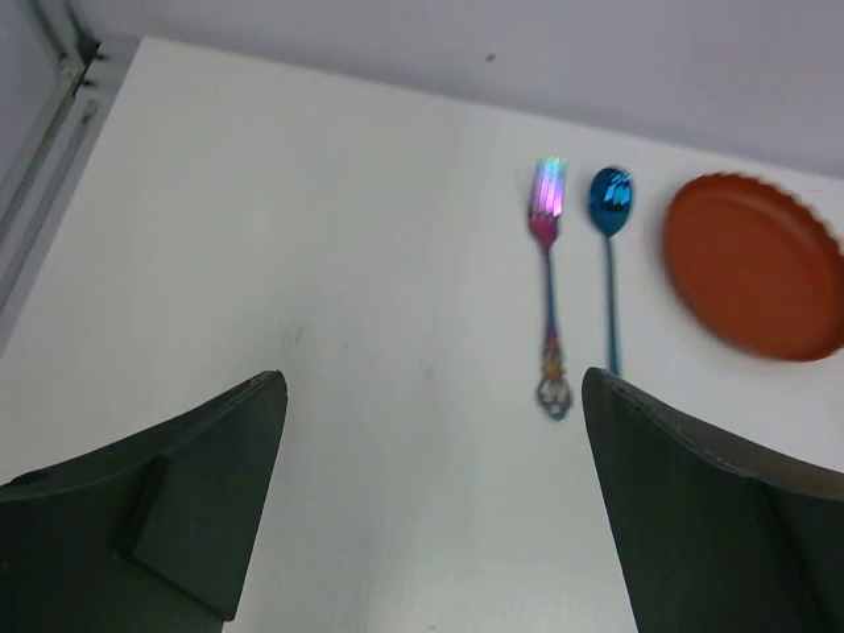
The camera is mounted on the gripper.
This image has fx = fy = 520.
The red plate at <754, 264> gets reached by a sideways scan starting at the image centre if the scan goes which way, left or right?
right
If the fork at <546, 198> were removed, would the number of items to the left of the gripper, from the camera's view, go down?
no
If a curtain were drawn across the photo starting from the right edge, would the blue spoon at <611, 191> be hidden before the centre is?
yes
